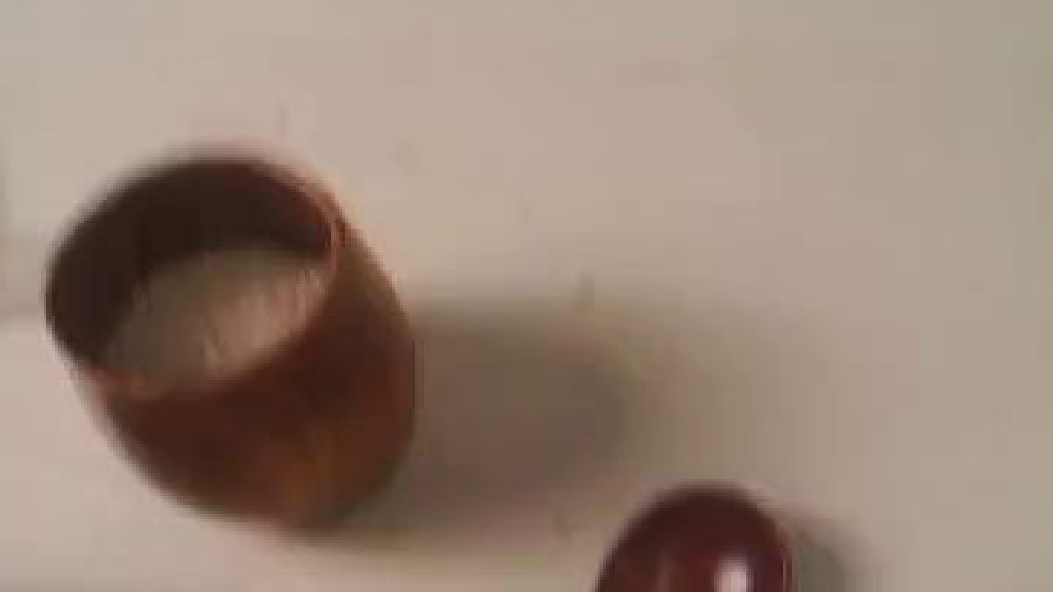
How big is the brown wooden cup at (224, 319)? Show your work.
Actual span ≈ 8.6 cm
Edges: (128, 184), (354, 501)
Span in the image = √((354 - 128)² + (501 - 184)²) = 389 px
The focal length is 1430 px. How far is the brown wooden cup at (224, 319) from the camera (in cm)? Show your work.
Distance from the camera = focal length · actual span / span in the image = 1430 · 8.6 / 389 = 31.6 cm
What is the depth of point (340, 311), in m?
0.291
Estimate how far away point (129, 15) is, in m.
0.452
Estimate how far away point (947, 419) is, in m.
0.331
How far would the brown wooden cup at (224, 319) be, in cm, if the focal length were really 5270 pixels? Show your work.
Distance from the camera = focal length · actual span / span in the image = 5270 · 8.6 / 389 = 116.5 cm
